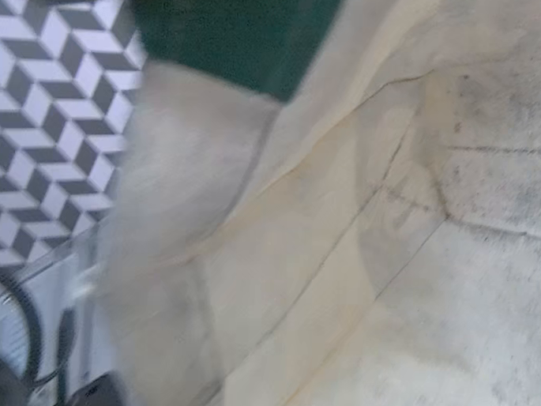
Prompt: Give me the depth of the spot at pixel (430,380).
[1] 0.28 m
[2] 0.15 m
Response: 1

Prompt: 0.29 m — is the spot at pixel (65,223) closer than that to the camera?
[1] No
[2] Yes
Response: 1

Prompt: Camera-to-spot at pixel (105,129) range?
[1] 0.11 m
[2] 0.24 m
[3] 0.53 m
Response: 3

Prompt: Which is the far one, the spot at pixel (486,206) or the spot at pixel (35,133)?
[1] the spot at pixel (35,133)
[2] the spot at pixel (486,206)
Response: 1

